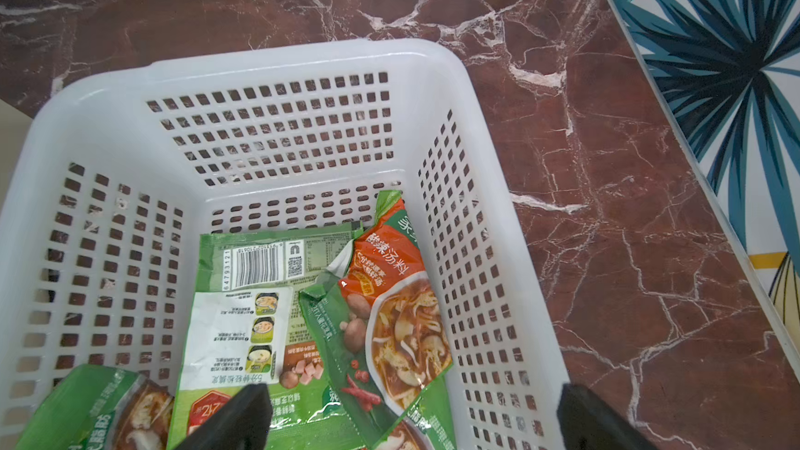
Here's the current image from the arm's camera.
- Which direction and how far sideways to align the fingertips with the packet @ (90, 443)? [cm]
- Roughly 16.8 cm to the left.
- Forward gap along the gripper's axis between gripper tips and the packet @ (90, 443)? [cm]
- About 3.2 cm, forward only.
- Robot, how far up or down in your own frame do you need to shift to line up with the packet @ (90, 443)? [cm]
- Jog 8.0 cm down.
